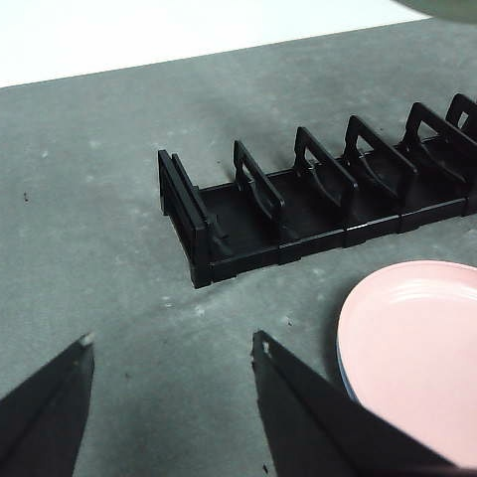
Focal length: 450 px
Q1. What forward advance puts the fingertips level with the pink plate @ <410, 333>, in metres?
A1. About 0.217 metres

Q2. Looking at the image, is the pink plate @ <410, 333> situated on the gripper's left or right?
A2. Right

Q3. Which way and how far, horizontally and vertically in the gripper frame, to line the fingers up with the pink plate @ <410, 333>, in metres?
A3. Right by 0.193 metres, then down by 0.132 metres

